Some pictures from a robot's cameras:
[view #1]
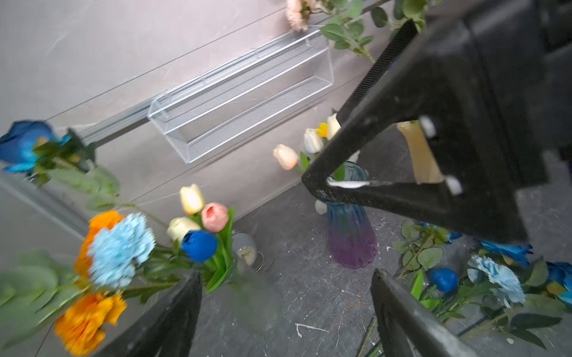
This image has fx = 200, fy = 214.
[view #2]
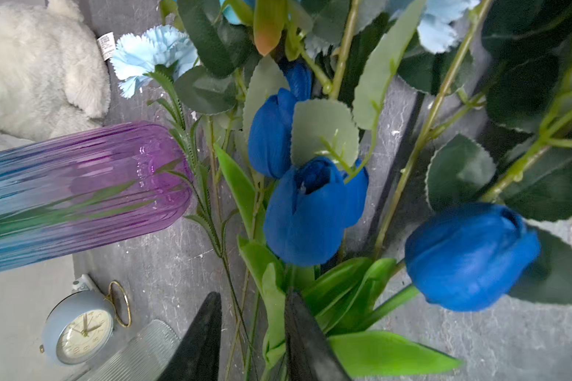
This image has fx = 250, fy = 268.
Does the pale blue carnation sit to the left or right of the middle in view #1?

left

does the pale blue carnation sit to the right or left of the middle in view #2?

left

